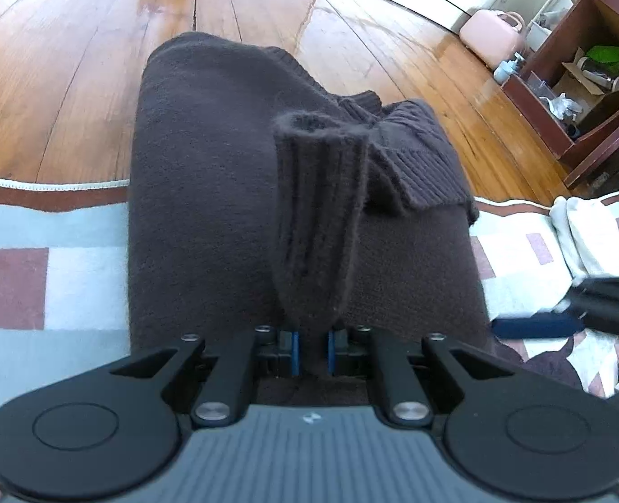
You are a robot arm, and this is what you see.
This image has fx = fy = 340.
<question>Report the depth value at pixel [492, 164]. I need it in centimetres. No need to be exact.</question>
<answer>54 cm.</answer>
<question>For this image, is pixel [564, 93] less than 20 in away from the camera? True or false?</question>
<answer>False.</answer>
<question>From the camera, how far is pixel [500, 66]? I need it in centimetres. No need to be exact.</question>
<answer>95 cm.</answer>
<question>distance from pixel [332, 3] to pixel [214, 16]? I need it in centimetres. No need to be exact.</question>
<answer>44 cm.</answer>
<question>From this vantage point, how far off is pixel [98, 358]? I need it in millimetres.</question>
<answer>148 mm.</answer>
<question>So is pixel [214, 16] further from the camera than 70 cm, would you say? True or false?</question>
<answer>False.</answer>
